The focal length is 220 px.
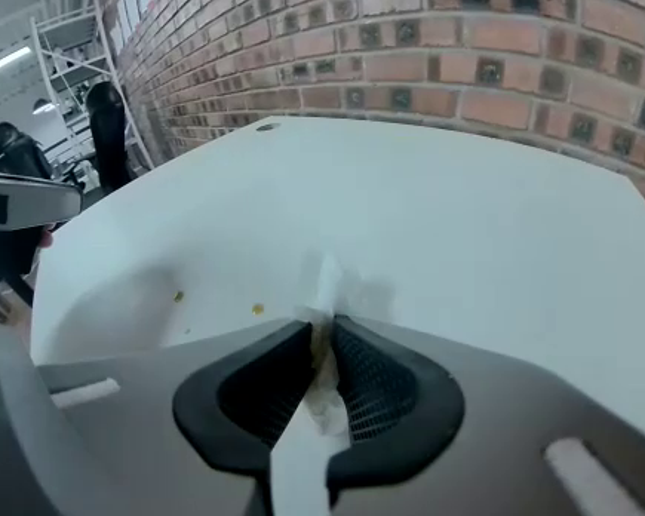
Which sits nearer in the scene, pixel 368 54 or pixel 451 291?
pixel 451 291

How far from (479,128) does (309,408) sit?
43.8cm

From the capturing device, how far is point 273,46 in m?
0.372

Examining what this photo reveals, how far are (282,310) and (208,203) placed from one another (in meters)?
0.177

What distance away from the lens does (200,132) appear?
83.4cm

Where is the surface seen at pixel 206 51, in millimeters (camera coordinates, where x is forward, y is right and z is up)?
(480, -394, 660)

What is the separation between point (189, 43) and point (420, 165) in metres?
0.920

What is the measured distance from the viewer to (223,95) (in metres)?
0.586

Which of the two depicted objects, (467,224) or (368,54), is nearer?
(467,224)

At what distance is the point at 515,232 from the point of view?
0.155 metres

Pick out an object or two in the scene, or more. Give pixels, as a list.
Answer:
- small white tissue (323,307)

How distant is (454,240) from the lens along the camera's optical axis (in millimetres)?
161

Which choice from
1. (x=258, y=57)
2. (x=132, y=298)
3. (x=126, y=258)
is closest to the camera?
(x=132, y=298)

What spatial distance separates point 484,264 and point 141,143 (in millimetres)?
2560

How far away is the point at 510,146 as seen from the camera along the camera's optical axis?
10.15 inches

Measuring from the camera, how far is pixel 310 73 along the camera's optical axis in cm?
38.3

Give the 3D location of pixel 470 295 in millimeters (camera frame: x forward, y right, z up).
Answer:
(130, 94, -28)

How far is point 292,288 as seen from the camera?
154mm
